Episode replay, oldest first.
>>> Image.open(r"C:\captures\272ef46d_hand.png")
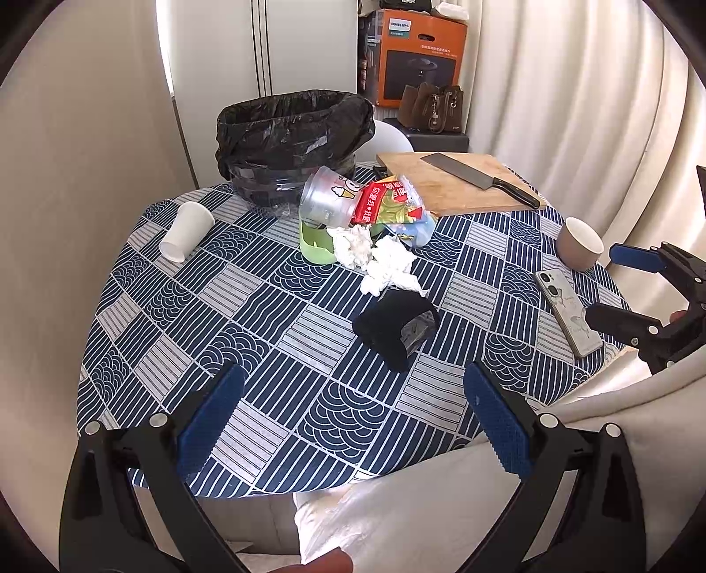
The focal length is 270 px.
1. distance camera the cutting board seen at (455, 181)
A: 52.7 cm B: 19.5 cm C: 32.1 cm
A
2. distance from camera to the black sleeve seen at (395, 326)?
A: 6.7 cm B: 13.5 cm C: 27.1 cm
C
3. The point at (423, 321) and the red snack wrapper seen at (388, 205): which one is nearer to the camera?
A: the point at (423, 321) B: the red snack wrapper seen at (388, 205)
A
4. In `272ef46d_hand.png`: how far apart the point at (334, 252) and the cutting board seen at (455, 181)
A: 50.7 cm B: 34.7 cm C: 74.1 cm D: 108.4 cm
B
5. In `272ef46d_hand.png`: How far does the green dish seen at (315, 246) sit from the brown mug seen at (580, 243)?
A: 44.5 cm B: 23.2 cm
A
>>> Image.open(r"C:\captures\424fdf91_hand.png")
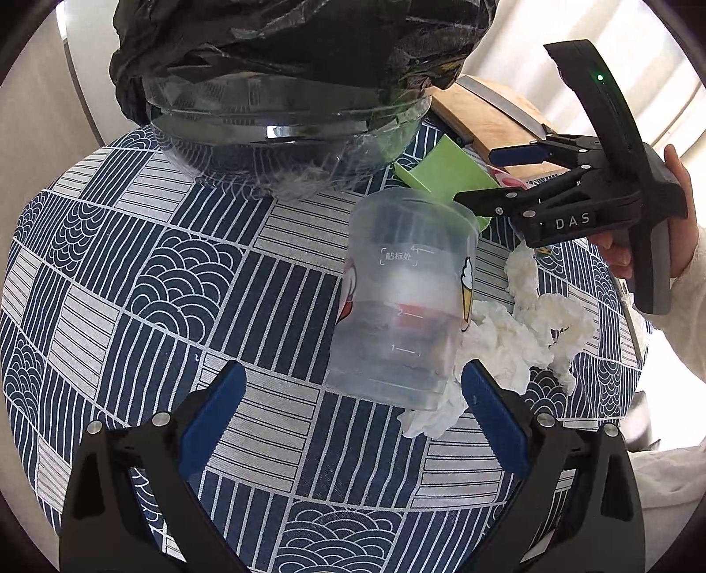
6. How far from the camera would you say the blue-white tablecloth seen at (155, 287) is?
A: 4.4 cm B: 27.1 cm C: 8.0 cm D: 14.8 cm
D
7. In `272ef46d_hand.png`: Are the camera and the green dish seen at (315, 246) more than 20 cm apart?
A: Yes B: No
A
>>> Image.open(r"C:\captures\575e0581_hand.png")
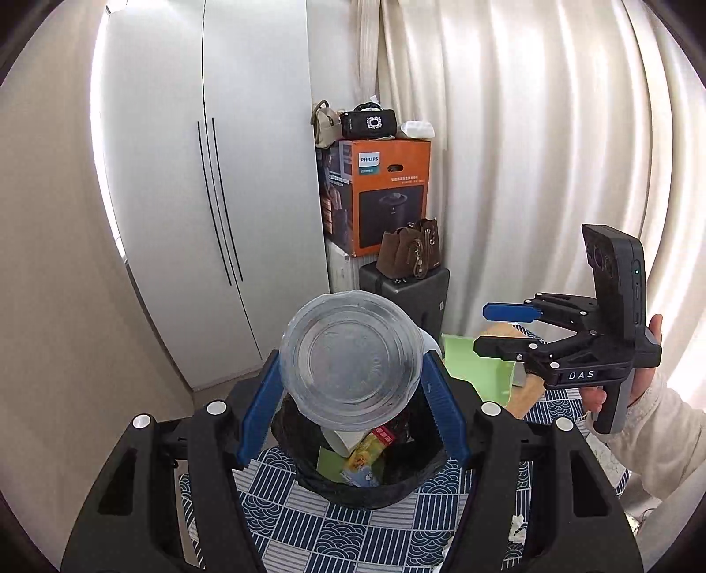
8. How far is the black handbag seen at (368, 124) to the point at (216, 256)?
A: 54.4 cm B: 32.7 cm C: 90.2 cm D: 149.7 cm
C
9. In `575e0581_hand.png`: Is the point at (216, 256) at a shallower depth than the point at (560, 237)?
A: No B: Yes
A
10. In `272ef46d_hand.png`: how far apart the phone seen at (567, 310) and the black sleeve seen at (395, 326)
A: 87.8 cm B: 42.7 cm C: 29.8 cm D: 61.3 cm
C
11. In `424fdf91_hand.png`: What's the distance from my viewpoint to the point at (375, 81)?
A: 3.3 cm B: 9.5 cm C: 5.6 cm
B
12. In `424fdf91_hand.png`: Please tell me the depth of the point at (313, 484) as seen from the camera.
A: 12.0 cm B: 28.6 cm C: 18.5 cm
A
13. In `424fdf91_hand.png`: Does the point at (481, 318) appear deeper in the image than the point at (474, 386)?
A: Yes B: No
A
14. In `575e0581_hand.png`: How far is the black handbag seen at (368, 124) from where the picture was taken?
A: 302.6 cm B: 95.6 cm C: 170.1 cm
B
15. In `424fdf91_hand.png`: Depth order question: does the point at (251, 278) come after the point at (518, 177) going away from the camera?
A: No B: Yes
A
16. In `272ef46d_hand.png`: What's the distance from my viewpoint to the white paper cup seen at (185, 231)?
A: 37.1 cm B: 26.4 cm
A
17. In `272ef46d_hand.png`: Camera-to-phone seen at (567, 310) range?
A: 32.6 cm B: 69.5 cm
A
